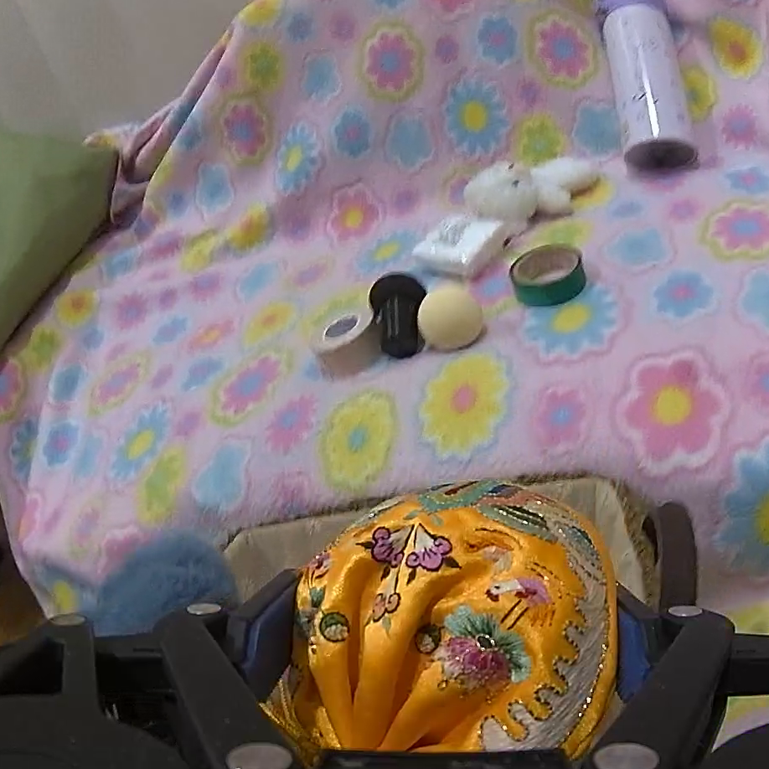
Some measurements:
Would tapping the green tape roll from the left move it closer to the middle of the image?
No.

Would a gripper nudging the green tape roll straight to the image's vertical midline push it right or left?
Left.

